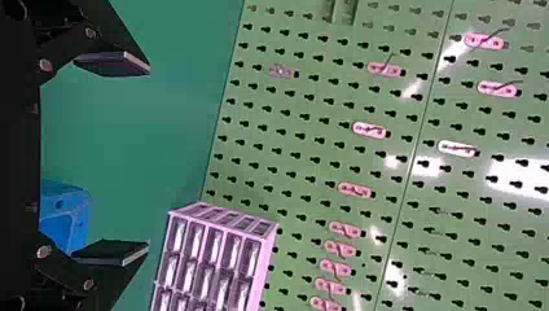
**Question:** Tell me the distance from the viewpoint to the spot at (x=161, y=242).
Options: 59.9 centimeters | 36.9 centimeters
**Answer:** 59.9 centimeters

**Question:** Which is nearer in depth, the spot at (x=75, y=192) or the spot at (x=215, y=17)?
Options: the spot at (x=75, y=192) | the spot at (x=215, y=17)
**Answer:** the spot at (x=75, y=192)

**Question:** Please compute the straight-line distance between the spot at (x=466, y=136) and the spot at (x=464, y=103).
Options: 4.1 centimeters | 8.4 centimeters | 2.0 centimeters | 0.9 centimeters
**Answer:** 8.4 centimeters

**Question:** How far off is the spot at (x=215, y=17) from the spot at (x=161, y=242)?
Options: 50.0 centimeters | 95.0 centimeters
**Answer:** 50.0 centimeters

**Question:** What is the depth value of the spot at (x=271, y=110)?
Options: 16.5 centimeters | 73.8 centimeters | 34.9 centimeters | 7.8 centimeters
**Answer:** 73.8 centimeters

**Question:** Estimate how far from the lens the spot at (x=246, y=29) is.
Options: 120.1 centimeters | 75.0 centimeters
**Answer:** 75.0 centimeters

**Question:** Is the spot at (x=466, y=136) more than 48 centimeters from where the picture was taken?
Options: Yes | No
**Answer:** Yes

